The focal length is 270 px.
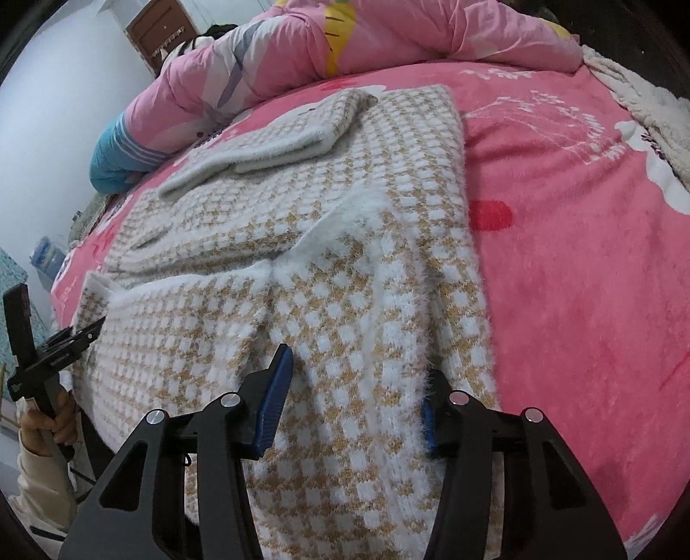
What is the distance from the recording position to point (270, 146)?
0.187m

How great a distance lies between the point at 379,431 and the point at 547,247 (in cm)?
12.8

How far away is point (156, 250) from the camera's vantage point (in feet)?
0.616

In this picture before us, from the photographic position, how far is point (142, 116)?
44.3cm

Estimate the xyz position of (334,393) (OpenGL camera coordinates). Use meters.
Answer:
(-0.003, -0.044, -0.103)

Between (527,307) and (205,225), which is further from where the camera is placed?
(205,225)

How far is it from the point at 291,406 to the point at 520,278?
126 millimetres

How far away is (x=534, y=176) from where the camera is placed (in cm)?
14.3

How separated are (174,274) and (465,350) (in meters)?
0.200

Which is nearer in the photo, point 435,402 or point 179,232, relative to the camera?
point 435,402

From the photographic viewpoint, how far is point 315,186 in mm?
159

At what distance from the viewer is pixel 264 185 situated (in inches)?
7.49

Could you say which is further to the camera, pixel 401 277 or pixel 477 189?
pixel 477 189

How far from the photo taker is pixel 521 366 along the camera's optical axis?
0.303 ft

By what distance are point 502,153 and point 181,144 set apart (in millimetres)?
780

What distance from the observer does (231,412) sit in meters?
0.071

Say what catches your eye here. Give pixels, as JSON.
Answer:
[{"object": "cream fleece throw", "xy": [638, 104]}]

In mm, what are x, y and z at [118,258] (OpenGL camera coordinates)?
(-269, 33, -235)
